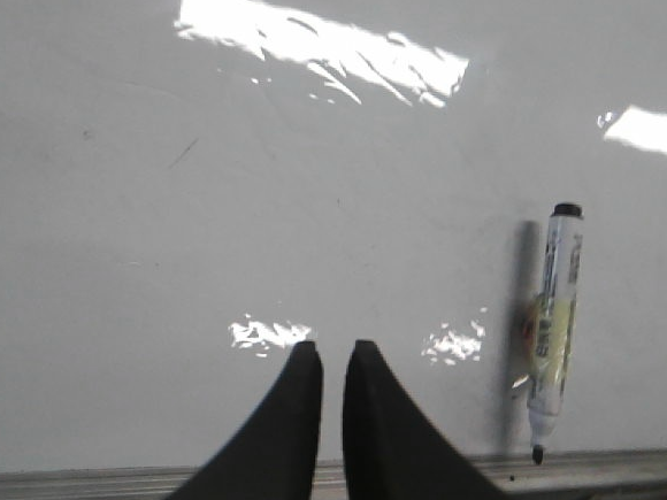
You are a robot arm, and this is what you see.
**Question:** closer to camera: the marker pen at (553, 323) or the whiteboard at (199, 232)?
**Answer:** whiteboard

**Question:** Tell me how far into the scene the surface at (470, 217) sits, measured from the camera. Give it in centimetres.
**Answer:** 28.2

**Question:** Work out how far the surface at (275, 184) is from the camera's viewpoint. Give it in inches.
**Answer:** 9.4

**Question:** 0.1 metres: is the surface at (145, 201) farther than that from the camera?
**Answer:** Yes.

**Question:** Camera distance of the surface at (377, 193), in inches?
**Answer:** 10.2

